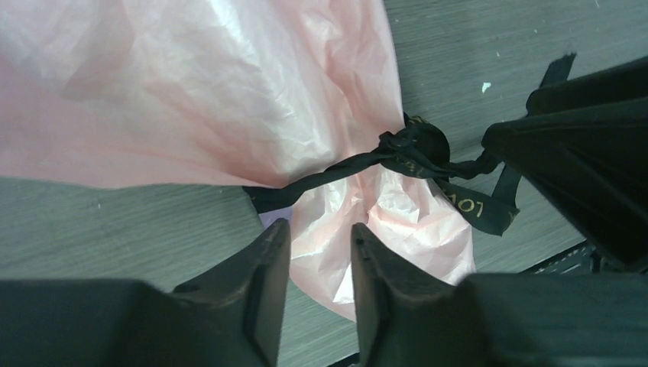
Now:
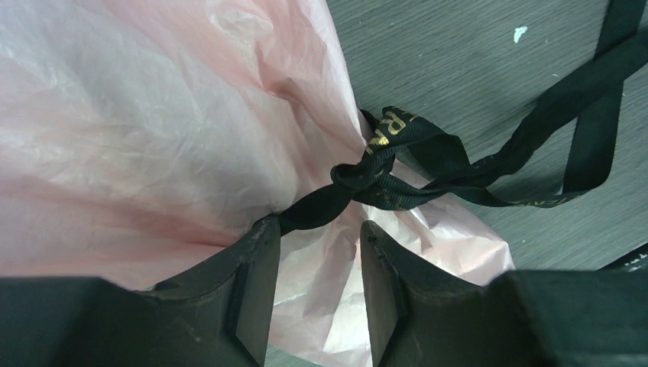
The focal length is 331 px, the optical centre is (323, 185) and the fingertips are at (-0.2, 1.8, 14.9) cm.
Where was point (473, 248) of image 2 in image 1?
[450, 223]
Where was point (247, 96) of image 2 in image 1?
[320, 75]
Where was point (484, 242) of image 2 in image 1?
[458, 219]
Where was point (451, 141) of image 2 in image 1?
[444, 144]
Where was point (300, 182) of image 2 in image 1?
[341, 148]
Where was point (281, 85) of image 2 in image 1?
[341, 75]
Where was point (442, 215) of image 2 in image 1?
[438, 191]
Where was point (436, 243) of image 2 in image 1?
[432, 212]
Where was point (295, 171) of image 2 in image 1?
[339, 139]
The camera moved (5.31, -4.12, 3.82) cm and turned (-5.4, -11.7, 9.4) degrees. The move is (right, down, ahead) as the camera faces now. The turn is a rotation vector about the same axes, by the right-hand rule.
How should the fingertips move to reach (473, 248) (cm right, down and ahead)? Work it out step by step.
In image 1: (450, 223)
Lens distortion: small
With the camera's turn undone = (450, 223) rotated by (5.4, 11.7, -9.4) degrees = (537, 165)
Shift in y = 165 - 248 = -83 px
Pixels from centre = 165 - 185 = -20 px
Depth = (focal length * move down - pixels from centre * move ahead) / shift = (331 * (-4.12) - (-20) * 3.82) / (-83) = (-1363.72 - (-76.4)) / (-83) = -1287.32 / (-83) = 15.5 cm
Right of the camera = (x - centre x) * depth / focal length = (473 - 323) * 15.5 / 331 = 7.0 cm
Down from the camera = (y - centre y) * depth / focal length = (248 - 185) * 15.5 / 331 = 3.0 cm
Offset = (right, down, depth) - fingertips = (7.0, 3.0, 15.5) - (-0.2, 1.8, 14.9) = (7.2, 1.2, 0.6) cm
Would closing now pinch that exact spot? no
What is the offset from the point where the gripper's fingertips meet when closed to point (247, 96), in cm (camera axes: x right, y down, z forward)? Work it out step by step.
In image 1: (320, 75)
Lens distortion: small
With the camera's turn undone = (320, 75) rotated by (5.4, 11.7, -9.4) degrees = (368, 34)
Shift in x = 368 - 247 = 121 px
Pixels from centre = 368 - 323 = 45 px
Depth = (focal length * move right - pixels from centre * move ahead) / shift = (331 * 5.31 - 45 * 3.82) / 121 = (1757.61 - 171.9) / 121 = 1585.71 / 121 = 13.1 cm
Right of the camera = (x - centre x) * depth / focal length = (247 - 323) * 13.1 / 331 = -3.0 cm
Down from the camera = (y - centre y) * depth / focal length = (96 - 185) * 13.1 / 331 = -3.5 cm
Offset = (right, down, depth) - fingertips = (-3.0, -3.5, 13.1) - (-0.2, 1.8, 14.9) = (-2.8, -5.3, -1.8) cm
Would closing now pinch that exact spot? no
